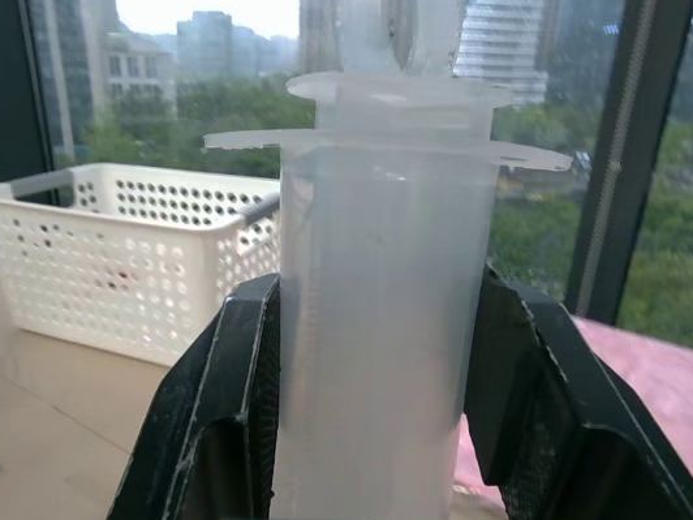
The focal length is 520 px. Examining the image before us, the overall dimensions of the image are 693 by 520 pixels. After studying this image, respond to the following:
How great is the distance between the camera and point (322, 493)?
9.3 centimetres

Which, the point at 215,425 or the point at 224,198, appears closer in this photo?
the point at 215,425

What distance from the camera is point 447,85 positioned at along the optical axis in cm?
7.7

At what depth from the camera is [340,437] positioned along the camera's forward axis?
8.9 cm

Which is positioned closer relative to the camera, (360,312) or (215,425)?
(215,425)

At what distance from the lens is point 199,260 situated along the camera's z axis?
1.216 ft

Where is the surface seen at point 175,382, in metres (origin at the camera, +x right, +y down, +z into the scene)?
(-0.022, 0.016, 0.065)

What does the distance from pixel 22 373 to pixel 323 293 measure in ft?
1.364

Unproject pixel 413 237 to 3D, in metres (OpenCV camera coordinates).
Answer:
(0.010, -0.003, 0.080)

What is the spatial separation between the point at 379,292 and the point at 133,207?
543 millimetres

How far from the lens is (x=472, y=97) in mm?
78

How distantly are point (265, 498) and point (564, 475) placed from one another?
0.038 meters

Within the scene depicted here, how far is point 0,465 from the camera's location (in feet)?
0.986

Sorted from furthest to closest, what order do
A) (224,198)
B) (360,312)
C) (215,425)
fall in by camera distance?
1. (224,198)
2. (360,312)
3. (215,425)

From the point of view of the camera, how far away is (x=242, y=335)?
0.235 ft

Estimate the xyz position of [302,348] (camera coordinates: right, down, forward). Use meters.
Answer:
(-0.007, 0.015, 0.087)

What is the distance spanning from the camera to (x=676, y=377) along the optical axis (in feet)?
1.216

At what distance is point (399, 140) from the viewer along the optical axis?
0.077m

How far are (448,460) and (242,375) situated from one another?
5.0cm

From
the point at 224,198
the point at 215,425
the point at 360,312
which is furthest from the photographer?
the point at 224,198

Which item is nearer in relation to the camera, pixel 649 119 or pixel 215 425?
pixel 215 425

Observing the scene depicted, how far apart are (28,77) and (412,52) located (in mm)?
1184
